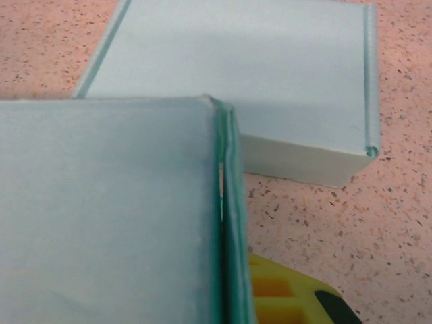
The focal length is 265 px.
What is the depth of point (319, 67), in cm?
13.7
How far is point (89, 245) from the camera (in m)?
0.07
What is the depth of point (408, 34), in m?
0.20
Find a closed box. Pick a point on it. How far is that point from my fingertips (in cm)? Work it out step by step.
Where the fingertips would meet: pixel (221, 263), depth ≈ 9.3 cm
Closed box: pixel (256, 74), depth ≈ 13.6 cm
Forward = object depth - fingertip depth = 13.6 - 9.3 = 4.3 cm
Right of the fingertips ≈ 1.9 cm
Down from the fingertips ≈ -8.1 cm
Total distance = √(forward² + right² + down²) = √(4.3² + 1.9² + (-8.1)²) = 9.4 cm
